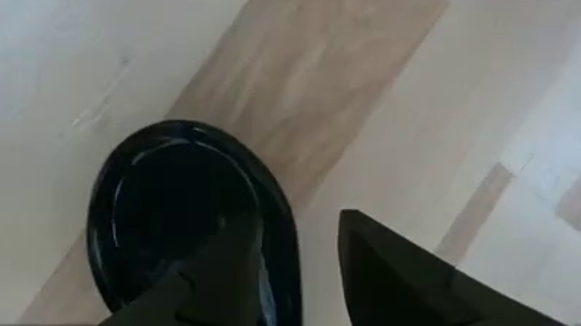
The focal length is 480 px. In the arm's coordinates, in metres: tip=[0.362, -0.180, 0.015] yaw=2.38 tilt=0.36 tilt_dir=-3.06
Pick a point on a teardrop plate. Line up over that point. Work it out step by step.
Teardrop plate: at (190, 214)
Where the gripper would land: (294, 228)
Gap right in the picture ≈ -0.025 m
Gap up in the picture ≈ 0.005 m
Picture right, in the arm's axes = (cos(yaw), sin(yaw)) = (cos(2.38), sin(2.38)) = (-0.724, 0.690)
Picture up, in the arm's axes = (-sin(yaw), cos(yaw)) = (-0.690, -0.724)
Move = gap right × picture right + gap up × picture up = -0.025 × (-0.724, 0.690) + 0.005 × (-0.690, -0.724) = (0.015, -0.021) m
New position = tip + move = (0.362, -0.180) + (0.015, -0.021) = (0.377, -0.201) m
Distance to move = √(0.015² + (-0.021)²) = 0.026 m
Already lined up (within 0.02 m)? 0.026 ≥ 0.02, so no
